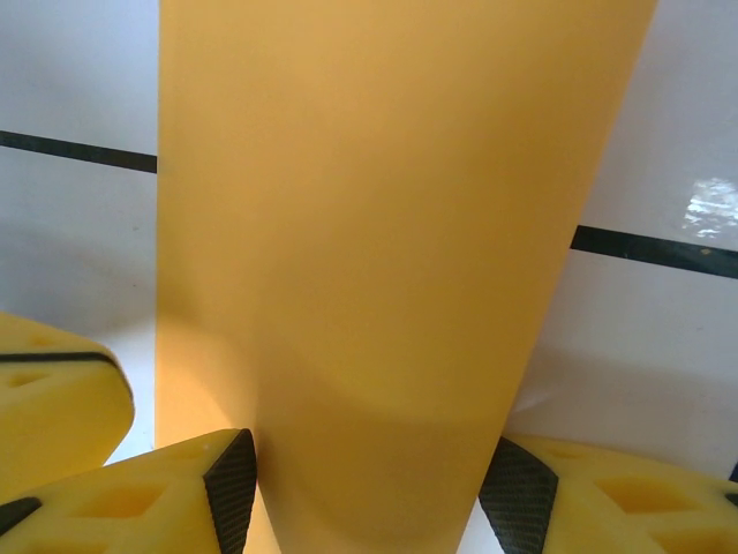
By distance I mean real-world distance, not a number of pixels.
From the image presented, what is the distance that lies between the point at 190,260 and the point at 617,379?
0.086 m

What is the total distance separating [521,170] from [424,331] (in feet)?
0.095

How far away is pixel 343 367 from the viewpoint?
8.3 cm

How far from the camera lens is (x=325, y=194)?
0.076m

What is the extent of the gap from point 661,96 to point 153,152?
95 mm

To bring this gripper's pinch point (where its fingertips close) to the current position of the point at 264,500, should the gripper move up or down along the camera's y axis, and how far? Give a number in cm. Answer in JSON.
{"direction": "down", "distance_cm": 1.7}

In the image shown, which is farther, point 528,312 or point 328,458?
point 328,458

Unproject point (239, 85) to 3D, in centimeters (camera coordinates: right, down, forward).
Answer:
(-2.3, -3.4, 7.9)

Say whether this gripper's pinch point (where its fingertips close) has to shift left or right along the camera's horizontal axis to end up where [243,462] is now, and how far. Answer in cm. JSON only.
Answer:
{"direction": "left", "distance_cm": 2.6}

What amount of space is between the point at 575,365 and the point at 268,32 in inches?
2.97

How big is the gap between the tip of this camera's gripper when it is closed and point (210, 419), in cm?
4.4

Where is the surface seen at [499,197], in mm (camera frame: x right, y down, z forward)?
(18, -12, 64)

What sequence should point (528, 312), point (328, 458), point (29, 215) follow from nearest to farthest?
point (528, 312)
point (328, 458)
point (29, 215)

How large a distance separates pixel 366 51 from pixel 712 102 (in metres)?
0.048

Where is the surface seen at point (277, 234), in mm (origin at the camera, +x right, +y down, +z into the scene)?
(-17, -9, 84)

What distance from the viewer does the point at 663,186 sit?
65 millimetres

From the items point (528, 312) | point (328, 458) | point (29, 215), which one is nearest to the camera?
point (528, 312)

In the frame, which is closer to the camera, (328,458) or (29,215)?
(328,458)

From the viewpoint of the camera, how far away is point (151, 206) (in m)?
0.104

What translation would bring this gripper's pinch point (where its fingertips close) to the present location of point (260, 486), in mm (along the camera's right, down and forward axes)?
(-28, 14, 14)

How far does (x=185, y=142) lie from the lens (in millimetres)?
91

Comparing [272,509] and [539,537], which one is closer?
[539,537]

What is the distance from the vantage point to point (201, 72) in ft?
0.275

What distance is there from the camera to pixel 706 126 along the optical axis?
61 mm

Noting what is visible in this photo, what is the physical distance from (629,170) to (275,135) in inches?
2.21

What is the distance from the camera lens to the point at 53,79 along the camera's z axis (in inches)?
4.13

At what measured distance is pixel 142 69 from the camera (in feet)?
0.310
